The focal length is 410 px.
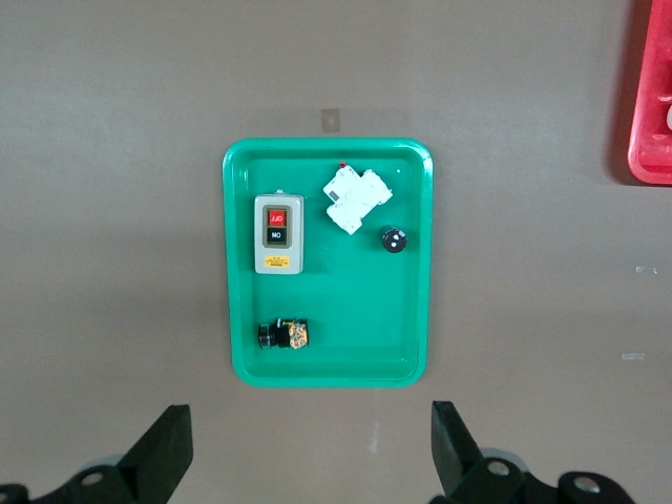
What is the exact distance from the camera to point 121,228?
0.550 metres

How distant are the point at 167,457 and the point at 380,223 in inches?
17.43

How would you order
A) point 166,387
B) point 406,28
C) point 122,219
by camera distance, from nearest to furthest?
point 406,28, point 122,219, point 166,387

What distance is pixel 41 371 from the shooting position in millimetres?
589

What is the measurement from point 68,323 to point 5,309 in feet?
0.294

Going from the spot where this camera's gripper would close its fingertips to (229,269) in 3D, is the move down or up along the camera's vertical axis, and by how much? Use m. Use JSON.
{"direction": "up", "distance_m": 0.046}

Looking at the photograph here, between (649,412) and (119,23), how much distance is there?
90.0 centimetres

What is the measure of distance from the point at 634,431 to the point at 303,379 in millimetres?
496

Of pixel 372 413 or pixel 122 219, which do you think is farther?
pixel 372 413

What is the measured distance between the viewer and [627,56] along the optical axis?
505 mm

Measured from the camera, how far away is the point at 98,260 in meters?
0.558

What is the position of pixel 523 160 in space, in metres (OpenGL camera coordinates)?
(0.241, 0.126, -0.529)

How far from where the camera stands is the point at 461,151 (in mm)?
528

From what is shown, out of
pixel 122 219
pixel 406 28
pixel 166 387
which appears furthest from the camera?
pixel 166 387

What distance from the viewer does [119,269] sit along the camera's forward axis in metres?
0.560

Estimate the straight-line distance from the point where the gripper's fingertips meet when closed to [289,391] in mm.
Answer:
451

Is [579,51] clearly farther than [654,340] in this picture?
No

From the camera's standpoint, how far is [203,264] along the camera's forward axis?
1.830 feet

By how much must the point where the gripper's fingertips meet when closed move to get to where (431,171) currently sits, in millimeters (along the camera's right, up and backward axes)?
(124, 167, -340)

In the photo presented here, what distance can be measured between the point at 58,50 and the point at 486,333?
675 millimetres

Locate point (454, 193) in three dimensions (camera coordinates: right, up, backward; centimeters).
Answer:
(15.2, 8.3, -53.8)

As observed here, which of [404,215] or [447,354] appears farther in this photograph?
[447,354]

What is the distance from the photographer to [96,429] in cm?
60.6

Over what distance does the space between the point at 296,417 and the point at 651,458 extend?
53.5 centimetres

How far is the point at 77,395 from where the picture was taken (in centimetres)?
59.6

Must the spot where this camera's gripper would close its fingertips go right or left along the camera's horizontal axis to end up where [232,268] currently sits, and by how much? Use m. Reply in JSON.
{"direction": "left", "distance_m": 0.128}

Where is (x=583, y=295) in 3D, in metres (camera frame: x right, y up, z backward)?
(0.339, -0.054, -0.562)
